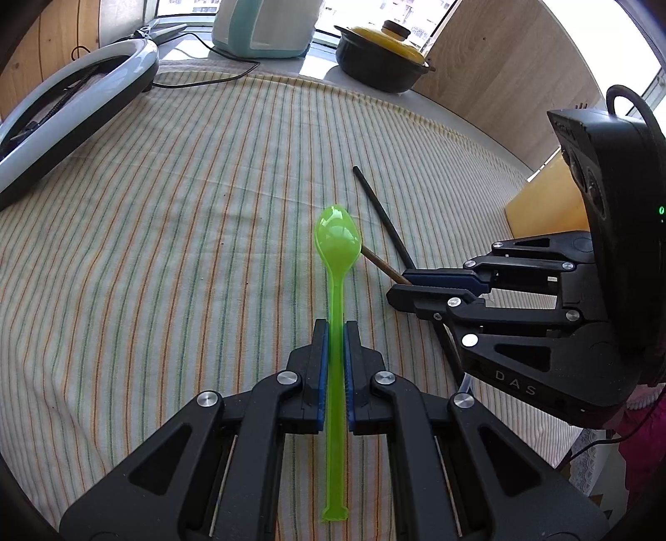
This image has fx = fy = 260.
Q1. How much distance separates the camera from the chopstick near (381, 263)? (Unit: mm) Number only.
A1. 161

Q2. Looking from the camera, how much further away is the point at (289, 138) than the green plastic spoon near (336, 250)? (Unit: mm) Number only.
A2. 71

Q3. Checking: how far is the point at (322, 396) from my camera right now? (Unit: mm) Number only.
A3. 76

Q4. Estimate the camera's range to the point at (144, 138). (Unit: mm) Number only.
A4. 144

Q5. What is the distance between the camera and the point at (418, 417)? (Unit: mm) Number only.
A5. 60

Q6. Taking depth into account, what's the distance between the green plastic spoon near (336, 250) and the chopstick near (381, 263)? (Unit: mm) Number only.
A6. 44

